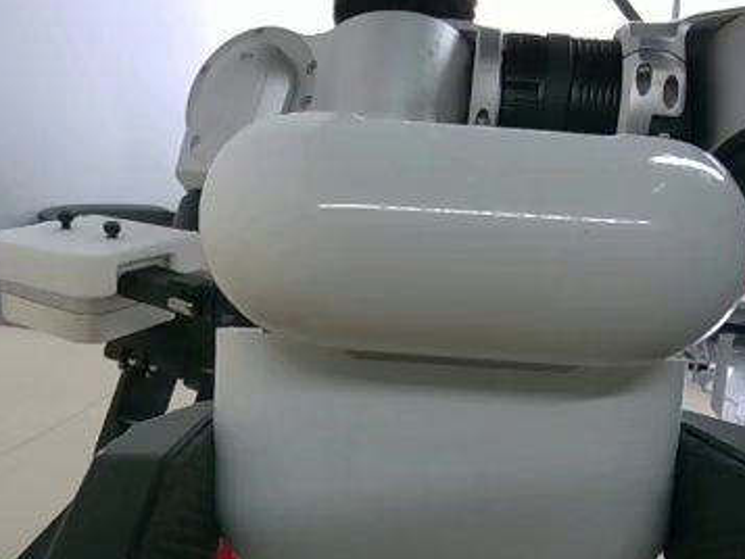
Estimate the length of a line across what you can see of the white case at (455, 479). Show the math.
Real size ≈ 4.8 cm
Opposite edges: (217, 463), (669, 495)
Size in the image = √((669 − 217)² + (495 − 463)²) = 453 px
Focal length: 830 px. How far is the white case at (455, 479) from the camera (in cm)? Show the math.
Distance from the camera = focal length × real size ÷ size in the image = 830 × 4.8 ÷ 453 = 8.8 cm
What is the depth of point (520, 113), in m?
0.26
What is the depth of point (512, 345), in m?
0.08
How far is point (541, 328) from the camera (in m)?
0.08
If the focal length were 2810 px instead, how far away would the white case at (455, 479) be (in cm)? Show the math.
Distance from the camera = focal length × real size ÷ size in the image = 2810 × 4.8 ÷ 453 = 29.8 cm
